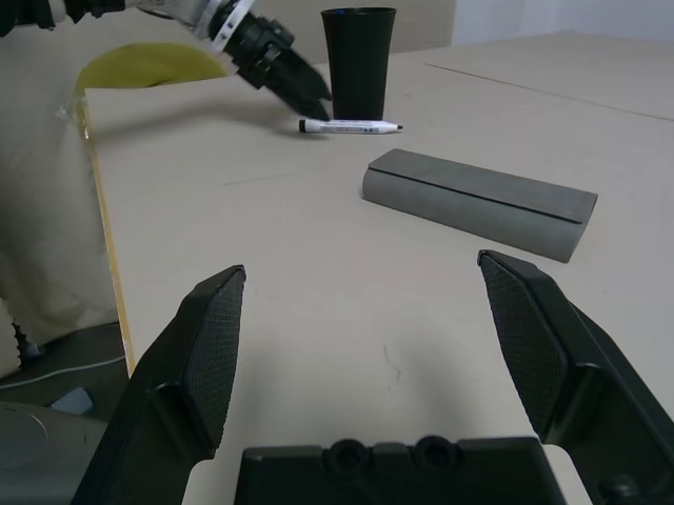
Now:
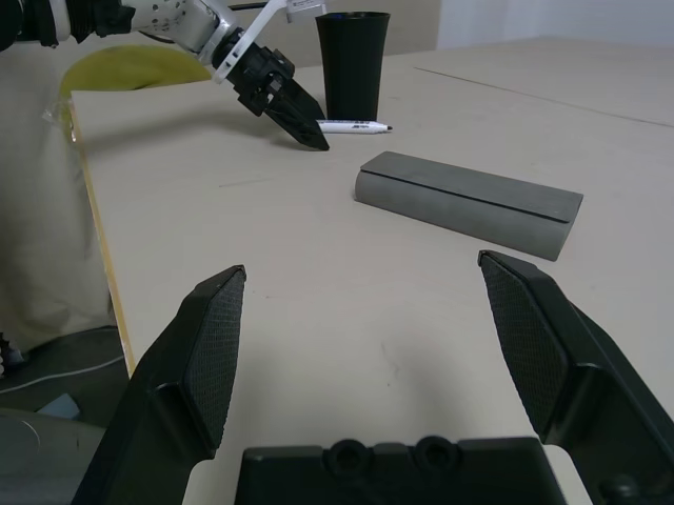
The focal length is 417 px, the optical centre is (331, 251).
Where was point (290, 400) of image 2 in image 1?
[288, 402]
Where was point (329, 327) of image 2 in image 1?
[331, 328]
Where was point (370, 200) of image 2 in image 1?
[377, 198]
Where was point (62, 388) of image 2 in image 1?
[77, 382]
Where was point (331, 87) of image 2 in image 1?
[336, 85]
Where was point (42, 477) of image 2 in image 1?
[49, 470]
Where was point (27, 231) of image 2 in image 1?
[44, 227]
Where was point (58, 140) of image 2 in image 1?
[73, 138]
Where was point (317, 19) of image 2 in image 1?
[323, 14]
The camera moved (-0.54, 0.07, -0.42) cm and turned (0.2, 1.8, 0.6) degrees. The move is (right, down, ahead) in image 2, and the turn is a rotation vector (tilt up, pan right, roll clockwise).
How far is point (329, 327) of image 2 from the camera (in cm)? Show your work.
In image 1: (331, 328)
Lens distortion: small
With the camera's turn undone = (331, 328) rotated by (-0.2, -1.8, -0.6) degrees = (319, 330)
Disparity in x = 319 - 329 = -10 px
Pixels from centre = 319 - 331 = -12 px
Depth = (focal length · move right - pixels from centre · move ahead) / disparity = (417 · (-0.54) - (-12) · (-0.42)) / (-10) = (-225.18 - 5.04) / (-10) = -230.22 / (-10) = 23.0 cm
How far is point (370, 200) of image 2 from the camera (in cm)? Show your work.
In image 1: (377, 198)
Lens distortion: small
With the camera's turn undone = (377, 198) rotated by (-0.2, -1.8, -0.6) degrees = (363, 199)
Disparity in x = 363 - 370 = -7 px, too small to triangulate
Depth by eye ≈ 33.1 cm
